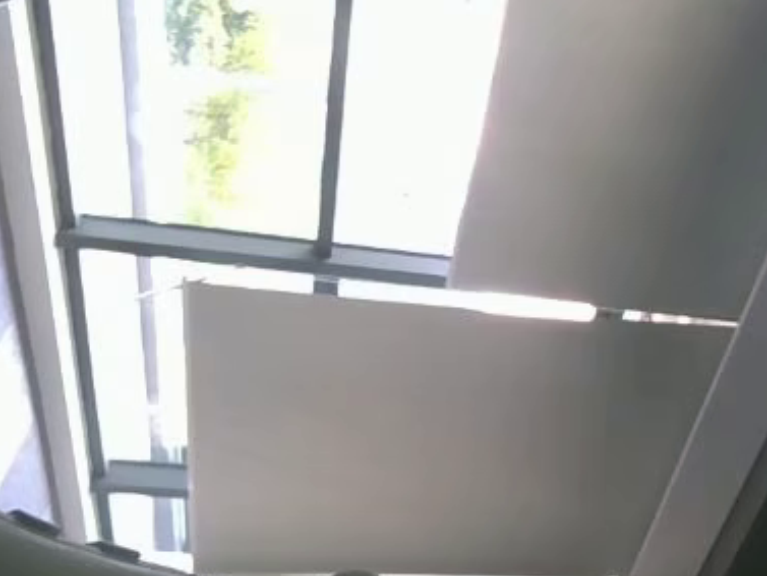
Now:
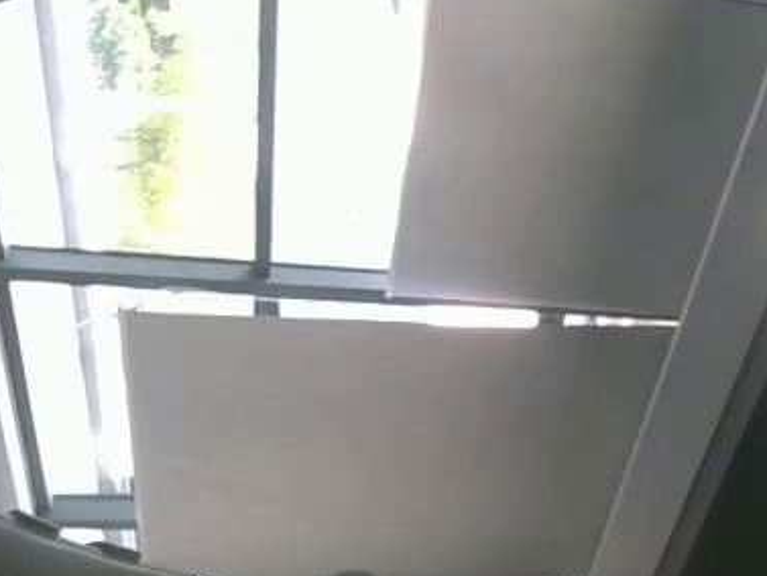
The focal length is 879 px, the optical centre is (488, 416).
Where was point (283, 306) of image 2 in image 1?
[342, 286]
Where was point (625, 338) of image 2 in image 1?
[683, 336]
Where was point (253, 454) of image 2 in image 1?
[304, 432]
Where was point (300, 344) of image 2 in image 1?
[357, 326]
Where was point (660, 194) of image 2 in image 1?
[727, 192]
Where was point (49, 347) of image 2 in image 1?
[112, 315]
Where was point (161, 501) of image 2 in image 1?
[213, 473]
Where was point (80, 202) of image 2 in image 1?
[148, 174]
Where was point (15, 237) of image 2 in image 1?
[85, 206]
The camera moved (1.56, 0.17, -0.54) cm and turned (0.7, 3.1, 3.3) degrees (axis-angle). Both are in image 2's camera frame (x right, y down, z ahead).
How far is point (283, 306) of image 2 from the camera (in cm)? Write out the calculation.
Same point in image 1: (342, 286)
Lens distortion: small
With the camera's turn undone = (342, 286) rotated by (-0.7, -3.1, -3.3) degrees = (286, 306)
Parallax in x = 286 − 283 = 3 px, too small to triangulate
Depth ≈ 350.4 cm
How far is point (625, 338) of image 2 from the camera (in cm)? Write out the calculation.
Same point in image 1: (683, 336)
Lens distortion: small
With the camera's turn undone = (683, 336) rotated by (-0.7, -3.1, -3.3) degrees = (629, 338)
Parallax in x = 629 − 625 = 4 px, too small to triangulate
Depth ≈ 384.4 cm
